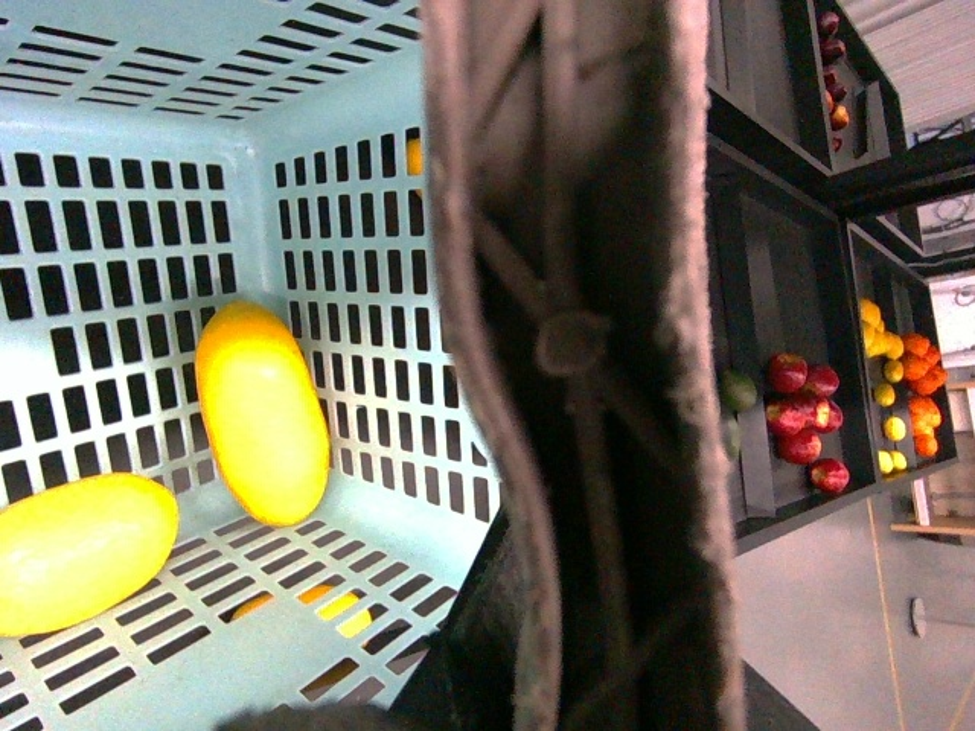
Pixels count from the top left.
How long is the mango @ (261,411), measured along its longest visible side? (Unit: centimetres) 11.4 centimetres
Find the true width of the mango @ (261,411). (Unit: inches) 2.1 inches
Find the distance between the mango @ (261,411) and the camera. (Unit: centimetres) 28.0 centimetres
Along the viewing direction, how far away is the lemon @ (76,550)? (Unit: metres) 0.237 metres
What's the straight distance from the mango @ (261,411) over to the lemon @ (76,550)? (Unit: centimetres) 8.8 centimetres
